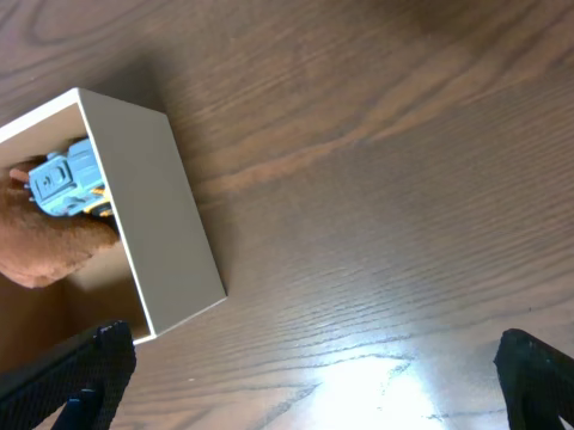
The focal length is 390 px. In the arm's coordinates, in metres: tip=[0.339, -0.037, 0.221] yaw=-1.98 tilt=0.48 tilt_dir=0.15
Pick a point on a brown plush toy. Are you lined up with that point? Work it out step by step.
Brown plush toy: at (35, 245)
Where the gripper would land: (389, 249)
Gap right in the picture ≈ -0.288 m
Gap up in the picture ≈ 0.000 m
Picture right, in the arm's axes = (cos(yaw), sin(yaw)) = (cos(-1.98), sin(-1.98)) = (-0.398, -0.917)
Picture up, in the arm's axes = (-sin(yaw), cos(yaw)) = (0.917, -0.398)
Move = gap right · picture right + gap up · picture up = -0.288 · (-0.398, -0.917) + 0.000 · (0.917, -0.398) = (0.115, 0.264) m
Goal = tip + move = (0.339, -0.037) + (0.115, 0.264) = (0.454, 0.227) m
Distance to move = √(0.115² + 0.264²) = 0.288 m
Lined up (within 0.02 m)? 0.288 ≥ 0.02, so no
